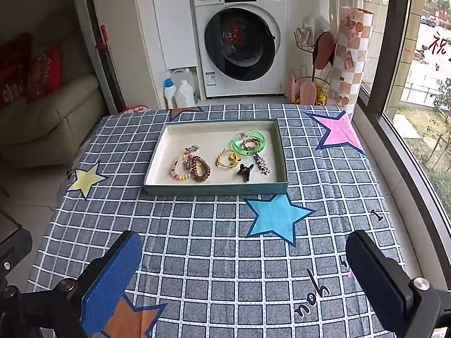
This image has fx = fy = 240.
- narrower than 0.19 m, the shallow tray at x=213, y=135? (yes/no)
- no
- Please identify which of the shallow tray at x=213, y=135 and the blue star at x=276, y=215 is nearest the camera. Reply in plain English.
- The blue star is in front.
